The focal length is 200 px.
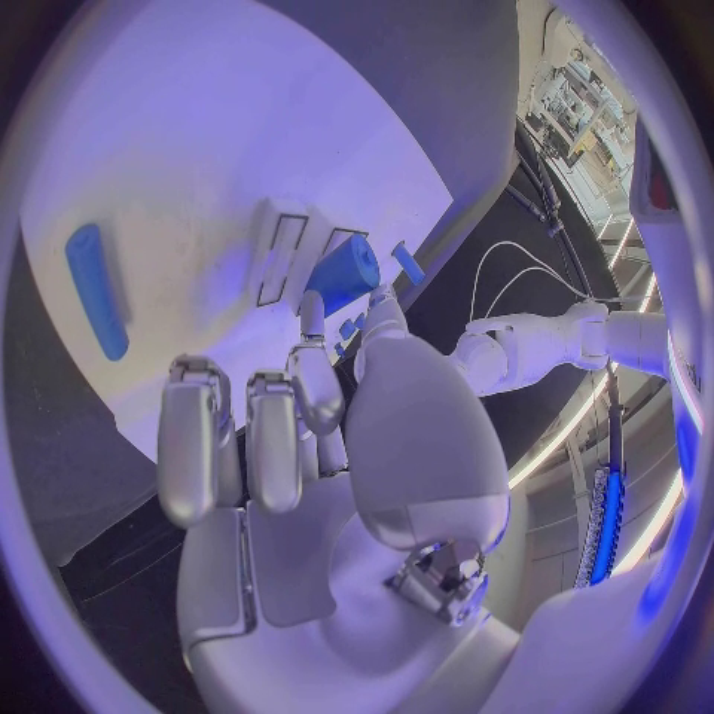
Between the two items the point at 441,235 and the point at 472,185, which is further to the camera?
the point at 441,235

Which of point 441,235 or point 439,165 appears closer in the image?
point 439,165

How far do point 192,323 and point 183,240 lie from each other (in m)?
0.048

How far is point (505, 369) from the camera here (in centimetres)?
27.3

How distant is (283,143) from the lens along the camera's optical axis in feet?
0.219

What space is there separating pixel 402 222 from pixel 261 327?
0.549 ft

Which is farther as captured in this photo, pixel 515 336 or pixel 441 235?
pixel 441 235

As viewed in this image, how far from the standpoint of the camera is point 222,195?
6.5 centimetres

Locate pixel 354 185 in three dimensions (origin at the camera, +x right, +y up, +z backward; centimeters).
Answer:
(0.3, 9.1, -11.5)

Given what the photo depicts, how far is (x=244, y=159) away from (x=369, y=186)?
9.1 centimetres

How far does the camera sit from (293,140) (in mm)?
69

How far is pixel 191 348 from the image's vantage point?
0.364 feet

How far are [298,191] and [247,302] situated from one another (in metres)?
0.069

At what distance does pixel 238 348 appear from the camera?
0.156 meters

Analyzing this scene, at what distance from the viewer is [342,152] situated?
0.090 m

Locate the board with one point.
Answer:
[194, 165]

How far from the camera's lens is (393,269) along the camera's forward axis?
0.932 feet

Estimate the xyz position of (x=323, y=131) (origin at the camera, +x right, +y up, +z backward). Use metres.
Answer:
(-0.013, 0.088, -0.074)
